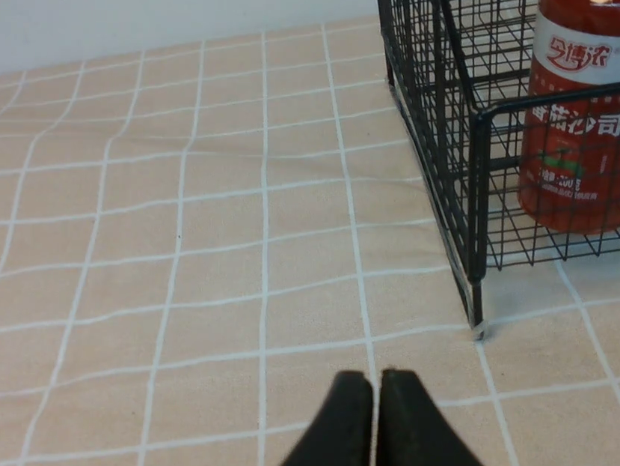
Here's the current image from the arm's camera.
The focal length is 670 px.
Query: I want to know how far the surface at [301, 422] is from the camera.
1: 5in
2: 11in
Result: 2: 11in
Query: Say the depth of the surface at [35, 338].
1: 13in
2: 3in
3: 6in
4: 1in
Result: 1: 13in
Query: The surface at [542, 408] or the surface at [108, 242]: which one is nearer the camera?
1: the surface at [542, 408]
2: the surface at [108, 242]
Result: 1: the surface at [542, 408]
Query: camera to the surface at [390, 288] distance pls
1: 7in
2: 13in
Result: 2: 13in
